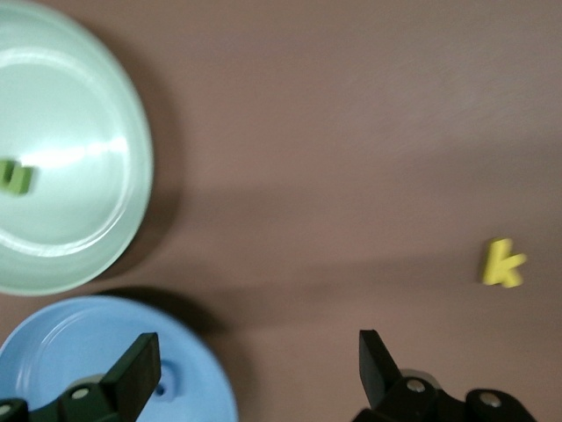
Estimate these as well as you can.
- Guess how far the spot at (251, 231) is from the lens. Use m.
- It's 0.255 m away.
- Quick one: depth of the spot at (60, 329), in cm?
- Looks like 27.3 cm.
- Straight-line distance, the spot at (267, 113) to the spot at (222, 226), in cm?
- 8.9 cm
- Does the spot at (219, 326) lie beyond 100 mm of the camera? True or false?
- True
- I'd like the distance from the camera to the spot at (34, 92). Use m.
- Maybe 0.244 m.
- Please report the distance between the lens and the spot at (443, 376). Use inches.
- Its depth is about 10.4 in.
